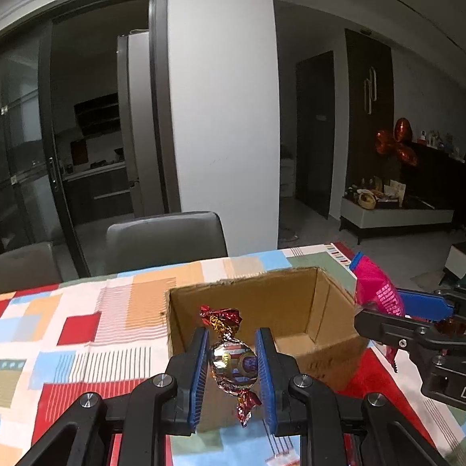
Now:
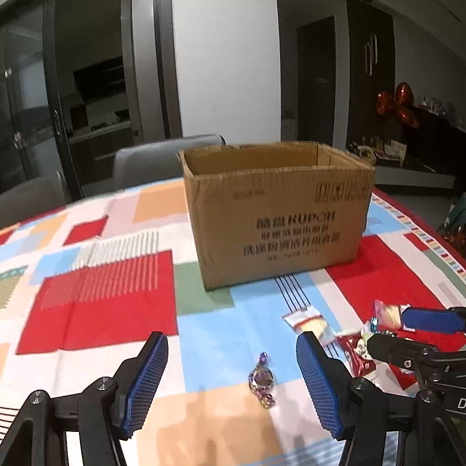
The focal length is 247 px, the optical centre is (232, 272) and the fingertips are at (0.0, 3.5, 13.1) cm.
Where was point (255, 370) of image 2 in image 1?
out of view
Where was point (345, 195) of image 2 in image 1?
[338, 363]
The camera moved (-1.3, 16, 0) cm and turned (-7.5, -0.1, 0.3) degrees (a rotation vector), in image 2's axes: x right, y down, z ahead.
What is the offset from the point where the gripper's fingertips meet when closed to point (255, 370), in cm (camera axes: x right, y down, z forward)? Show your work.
In image 1: out of view, so can't triangulate
Estimated depth ≈ 21.8 cm
Right of the camera ≈ 2.2 cm
Down from the camera ≈ 9.2 cm
From the fingertips = (right, down, depth) - fingertips = (2.2, 9.2, 21.8) - (0.0, 3.5, 13.1) = (2.2, 5.7, 8.7) cm
Between the fingers? no
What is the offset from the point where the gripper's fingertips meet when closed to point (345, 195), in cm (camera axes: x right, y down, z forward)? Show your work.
In image 1: (338, 363)
Lens distortion: too large to triangulate
Estimated depth ≈ 26.5 cm
Right of the camera ≈ 13.7 cm
Down from the camera ≈ -9.3 cm
From the fingertips = (right, down, depth) - fingertips = (13.7, -9.3, 26.5) - (0.0, 3.5, 13.1) = (13.7, -12.8, 13.4) cm
Between the fingers? no
